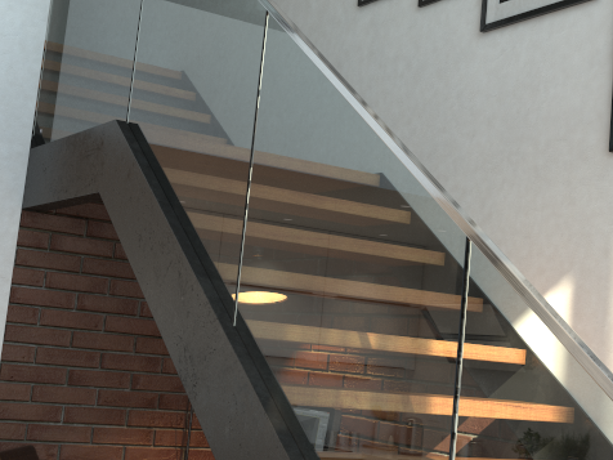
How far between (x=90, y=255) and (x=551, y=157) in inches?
90.8

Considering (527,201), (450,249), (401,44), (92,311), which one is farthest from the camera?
(92,311)

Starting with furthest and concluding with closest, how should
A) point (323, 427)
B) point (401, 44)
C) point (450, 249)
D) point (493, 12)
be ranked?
point (401, 44)
point (493, 12)
point (323, 427)
point (450, 249)

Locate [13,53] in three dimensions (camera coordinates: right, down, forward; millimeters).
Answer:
(-1296, -784, 5125)

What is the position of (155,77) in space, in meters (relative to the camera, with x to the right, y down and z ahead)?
(-0.54, -0.54, 4.08)

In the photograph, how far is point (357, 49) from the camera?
17.0 ft

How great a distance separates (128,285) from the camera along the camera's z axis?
5349 mm

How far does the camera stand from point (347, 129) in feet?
9.46

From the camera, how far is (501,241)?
410cm

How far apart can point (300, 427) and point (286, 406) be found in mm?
92

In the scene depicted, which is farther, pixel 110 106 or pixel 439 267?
pixel 110 106

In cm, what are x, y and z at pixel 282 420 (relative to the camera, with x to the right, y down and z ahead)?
(-6, 49, 295)

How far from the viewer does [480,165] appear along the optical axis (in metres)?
4.26

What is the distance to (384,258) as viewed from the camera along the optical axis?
265 cm

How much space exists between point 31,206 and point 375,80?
1.59 m

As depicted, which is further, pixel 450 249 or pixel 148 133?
pixel 148 133

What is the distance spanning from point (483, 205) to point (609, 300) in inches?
30.0

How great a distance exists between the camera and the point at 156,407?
539 centimetres

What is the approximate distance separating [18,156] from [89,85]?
0.63 meters

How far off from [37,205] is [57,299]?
1.59 ft

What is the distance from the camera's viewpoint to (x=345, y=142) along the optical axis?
2.88 meters

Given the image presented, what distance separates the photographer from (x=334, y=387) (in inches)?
109

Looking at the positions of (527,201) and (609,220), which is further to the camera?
(527,201)
